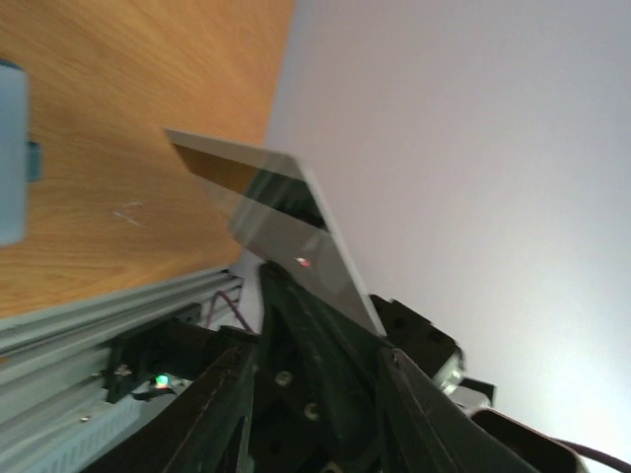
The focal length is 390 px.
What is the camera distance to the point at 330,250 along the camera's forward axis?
0.277 ft

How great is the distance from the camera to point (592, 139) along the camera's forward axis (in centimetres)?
65.1

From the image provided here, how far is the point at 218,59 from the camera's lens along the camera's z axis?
46.1 cm

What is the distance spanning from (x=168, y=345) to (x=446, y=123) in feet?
1.924

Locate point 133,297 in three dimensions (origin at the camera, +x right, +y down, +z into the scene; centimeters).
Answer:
(-18.6, 6.6, 40.0)

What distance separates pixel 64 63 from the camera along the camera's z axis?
0.250 metres

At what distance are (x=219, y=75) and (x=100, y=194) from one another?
0.779 ft

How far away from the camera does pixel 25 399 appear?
282 millimetres

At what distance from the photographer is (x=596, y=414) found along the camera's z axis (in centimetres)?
61.3

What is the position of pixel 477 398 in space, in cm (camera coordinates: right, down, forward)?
(19.1, 19.0, 44.2)

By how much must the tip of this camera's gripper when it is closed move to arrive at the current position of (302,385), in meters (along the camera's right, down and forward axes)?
(-0.005, 0.029, 0.064)

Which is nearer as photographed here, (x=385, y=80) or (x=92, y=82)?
(x=92, y=82)

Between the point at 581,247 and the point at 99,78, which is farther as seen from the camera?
the point at 581,247

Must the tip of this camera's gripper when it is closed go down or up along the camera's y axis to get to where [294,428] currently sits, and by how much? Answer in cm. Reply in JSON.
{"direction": "down", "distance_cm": 5.3}

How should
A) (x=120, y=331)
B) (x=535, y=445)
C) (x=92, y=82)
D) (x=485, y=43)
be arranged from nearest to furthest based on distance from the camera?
(x=535, y=445) → (x=92, y=82) → (x=120, y=331) → (x=485, y=43)

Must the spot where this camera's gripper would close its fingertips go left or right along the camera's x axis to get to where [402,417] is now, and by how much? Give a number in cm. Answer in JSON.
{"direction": "right", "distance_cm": 1.7}

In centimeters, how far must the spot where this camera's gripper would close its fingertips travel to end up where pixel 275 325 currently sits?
6.0

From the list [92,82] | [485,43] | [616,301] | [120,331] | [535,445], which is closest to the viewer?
[535,445]

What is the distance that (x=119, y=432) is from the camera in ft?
1.373

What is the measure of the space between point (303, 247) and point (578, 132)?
745 mm

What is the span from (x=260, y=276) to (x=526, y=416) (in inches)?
27.14

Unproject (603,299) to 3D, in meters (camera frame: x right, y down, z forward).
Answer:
(0.472, 0.106, 0.619)

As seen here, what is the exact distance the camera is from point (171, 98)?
0.382 meters

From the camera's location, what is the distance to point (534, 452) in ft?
0.436

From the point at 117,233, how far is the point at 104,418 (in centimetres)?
19.0

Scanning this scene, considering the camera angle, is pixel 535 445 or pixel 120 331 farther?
pixel 120 331
